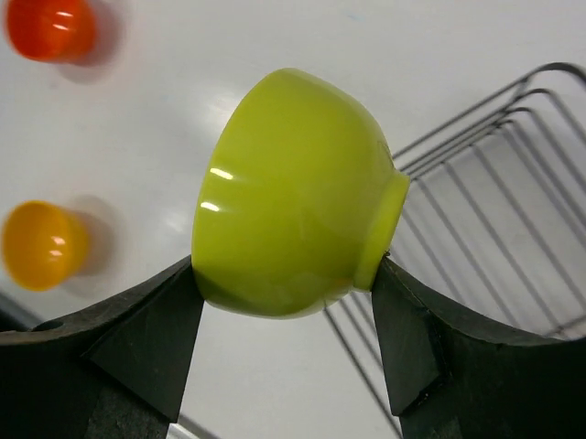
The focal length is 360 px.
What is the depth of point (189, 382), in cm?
44.9
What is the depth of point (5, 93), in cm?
51.6
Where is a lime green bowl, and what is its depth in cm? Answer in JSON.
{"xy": [304, 191], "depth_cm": 11.1}
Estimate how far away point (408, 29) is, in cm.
37.9
